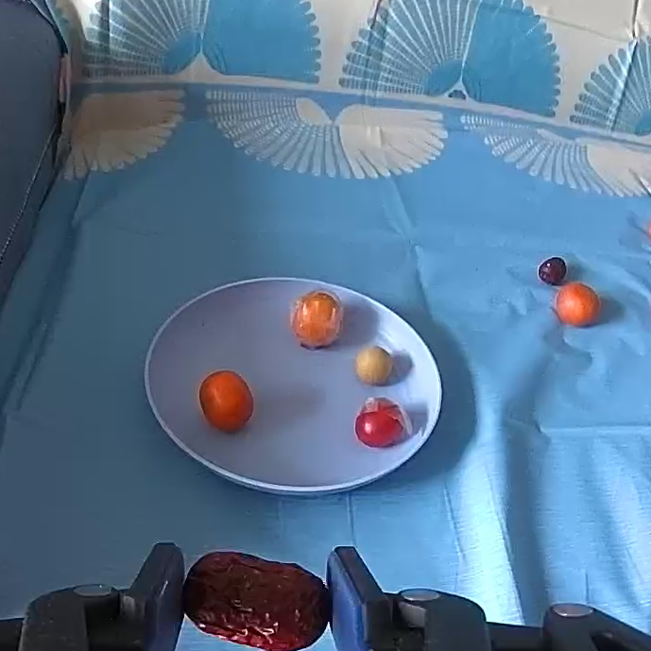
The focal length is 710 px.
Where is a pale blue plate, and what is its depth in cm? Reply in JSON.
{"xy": [298, 444], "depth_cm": 43.2}
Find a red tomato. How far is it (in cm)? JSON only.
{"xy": [224, 393], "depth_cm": 42.3}
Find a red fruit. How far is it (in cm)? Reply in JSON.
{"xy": [240, 597], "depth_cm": 13.1}
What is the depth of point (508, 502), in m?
0.40
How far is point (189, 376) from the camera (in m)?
0.46
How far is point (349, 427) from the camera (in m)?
0.44
